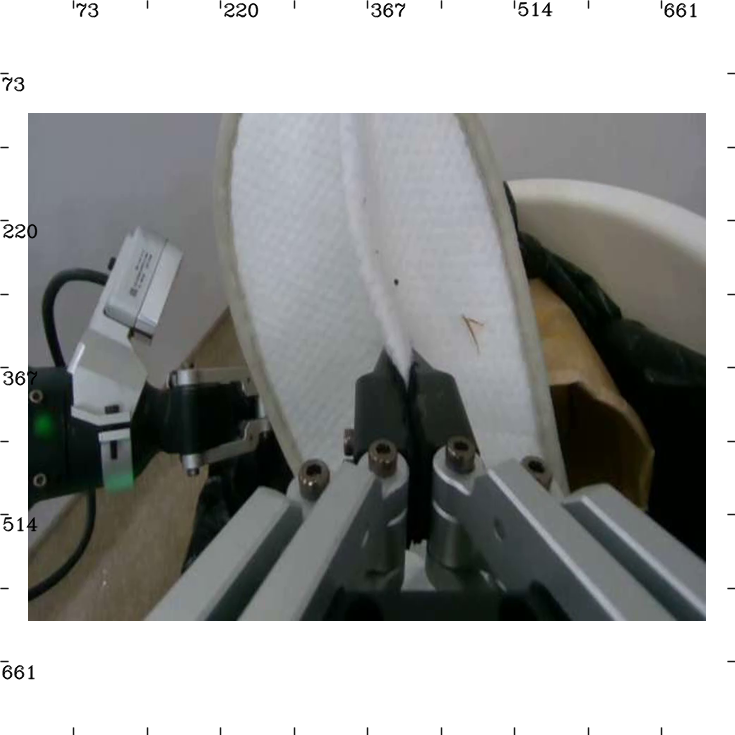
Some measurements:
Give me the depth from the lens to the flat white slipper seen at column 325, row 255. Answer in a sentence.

From where the picture was taken, the flat white slipper seen at column 325, row 255 is about 13.8 centimeters away.

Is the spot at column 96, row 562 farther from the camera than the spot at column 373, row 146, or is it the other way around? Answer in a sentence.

Measured from the camera, the farther of the spot at column 96, row 562 and the spot at column 373, row 146 is the spot at column 96, row 562.

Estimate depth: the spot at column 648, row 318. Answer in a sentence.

The spot at column 648, row 318 lies at roughly 14.6 centimeters from the camera.

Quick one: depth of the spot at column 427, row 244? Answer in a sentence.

The image puts the spot at column 427, row 244 at a depth of 14.0 centimeters.

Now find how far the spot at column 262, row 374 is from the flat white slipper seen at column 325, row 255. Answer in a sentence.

The straight-line distance between the flat white slipper seen at column 325, row 255 and the spot at column 262, row 374 is 4.7 centimeters.

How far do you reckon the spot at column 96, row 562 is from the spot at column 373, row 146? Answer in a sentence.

The 3D distance between the spot at column 96, row 562 and the spot at column 373, row 146 comes to 74.9 centimeters.

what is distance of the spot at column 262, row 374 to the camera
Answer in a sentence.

The spot at column 262, row 374 has a depth from the camera of 14.7 centimeters.

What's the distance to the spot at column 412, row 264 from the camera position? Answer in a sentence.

Measured from the camera, the spot at column 412, row 264 is 14.0 centimeters away.

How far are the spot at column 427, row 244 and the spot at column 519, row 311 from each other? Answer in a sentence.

The estimated distance from the spot at column 519, row 311 to the spot at column 427, row 244 is 4.2 centimeters.

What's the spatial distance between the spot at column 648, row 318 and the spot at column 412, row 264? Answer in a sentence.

A straight line from the spot at column 648, row 318 to the spot at column 412, row 264 would be 10.3 centimeters long.

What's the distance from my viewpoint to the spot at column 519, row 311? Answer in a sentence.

From the viewpoint of this photo, the spot at column 519, row 311 is 13.8 centimeters away.

